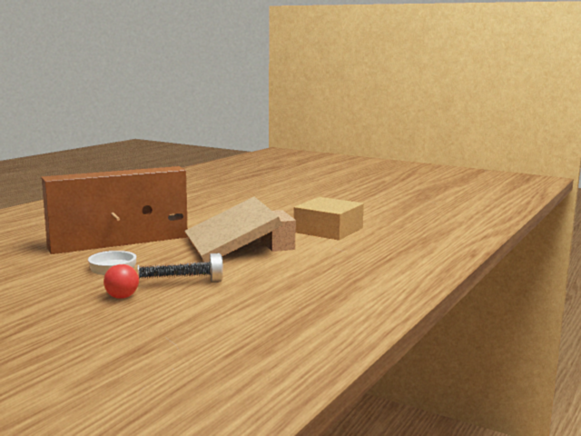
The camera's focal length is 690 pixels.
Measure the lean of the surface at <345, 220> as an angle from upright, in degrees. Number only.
0
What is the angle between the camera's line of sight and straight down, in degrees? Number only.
75
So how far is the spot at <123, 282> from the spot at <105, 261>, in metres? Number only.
0.165
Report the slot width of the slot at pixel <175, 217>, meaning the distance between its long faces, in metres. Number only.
0.011
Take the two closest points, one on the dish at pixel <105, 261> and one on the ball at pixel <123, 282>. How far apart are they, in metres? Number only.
0.064
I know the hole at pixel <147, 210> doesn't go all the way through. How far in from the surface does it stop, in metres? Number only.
0.009
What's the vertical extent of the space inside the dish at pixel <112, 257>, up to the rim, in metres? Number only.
0.012
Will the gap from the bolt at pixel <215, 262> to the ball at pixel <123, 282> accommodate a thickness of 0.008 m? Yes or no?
Yes
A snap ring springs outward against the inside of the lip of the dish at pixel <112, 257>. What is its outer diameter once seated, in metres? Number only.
0.058
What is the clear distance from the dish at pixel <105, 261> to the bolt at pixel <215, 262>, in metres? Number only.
0.047
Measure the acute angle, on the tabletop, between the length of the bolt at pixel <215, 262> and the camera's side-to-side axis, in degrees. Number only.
12
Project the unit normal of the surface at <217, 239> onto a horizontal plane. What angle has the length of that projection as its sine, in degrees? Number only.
23
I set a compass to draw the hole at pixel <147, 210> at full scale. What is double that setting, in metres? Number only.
0.017
